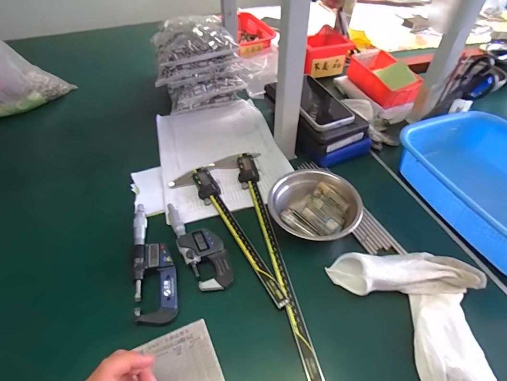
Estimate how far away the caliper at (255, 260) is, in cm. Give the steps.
Endpoints: (187, 172), (288, 302)
Real size: about 24.4 cm
Apparent size = sqrt((288 - 187)^2 + (302 - 172)^2) = 165 px
Focal length: about 320 px
Depth = focal length * real size / apparent size = 320 * 24.4 / 165 = 47.3 cm
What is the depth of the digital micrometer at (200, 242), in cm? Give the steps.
Endpoints: (171, 203), (219, 290)
Real size: about 14.2 cm
Apparent size = sqrt((219 - 171)^2 + (290 - 203)^2) = 99 px
Depth = focal length * real size / apparent size = 320 * 14.2 / 99 = 45.9 cm
